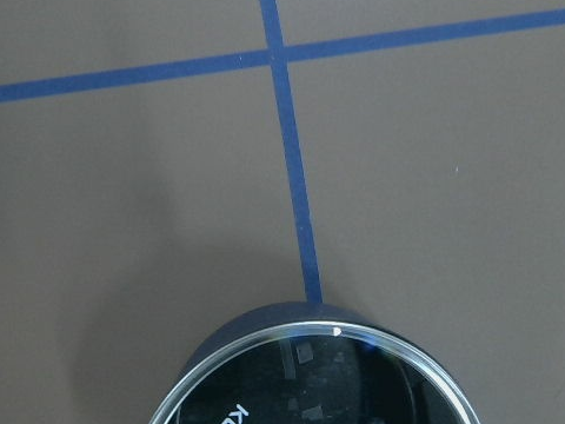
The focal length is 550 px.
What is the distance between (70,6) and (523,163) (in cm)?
29.9

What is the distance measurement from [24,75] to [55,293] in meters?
0.132

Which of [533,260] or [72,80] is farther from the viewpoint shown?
[533,260]

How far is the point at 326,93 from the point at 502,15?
125 mm

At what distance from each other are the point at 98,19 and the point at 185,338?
20.1 cm

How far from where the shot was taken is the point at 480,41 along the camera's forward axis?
1.158 ft

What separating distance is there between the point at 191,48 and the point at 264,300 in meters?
0.161

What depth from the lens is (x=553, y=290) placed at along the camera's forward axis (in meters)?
0.358

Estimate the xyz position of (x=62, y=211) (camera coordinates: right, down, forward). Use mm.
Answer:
(-133, 0, 330)

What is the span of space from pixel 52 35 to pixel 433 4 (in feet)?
0.773

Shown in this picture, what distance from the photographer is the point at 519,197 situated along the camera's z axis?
1.166 ft

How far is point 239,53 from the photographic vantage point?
340 mm

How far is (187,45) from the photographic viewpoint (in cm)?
33.7

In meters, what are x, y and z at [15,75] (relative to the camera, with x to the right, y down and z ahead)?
(-0.159, -0.081, 0.328)

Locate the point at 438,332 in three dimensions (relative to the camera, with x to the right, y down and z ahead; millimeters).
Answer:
(101, 78, 351)

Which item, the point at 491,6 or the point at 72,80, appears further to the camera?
the point at 491,6

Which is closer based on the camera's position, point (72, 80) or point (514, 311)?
point (72, 80)

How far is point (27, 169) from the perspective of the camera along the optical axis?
0.329 metres

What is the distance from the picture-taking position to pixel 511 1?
0.355 m

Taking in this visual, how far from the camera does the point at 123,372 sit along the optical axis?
333 millimetres

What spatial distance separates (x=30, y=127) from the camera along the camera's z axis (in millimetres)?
329
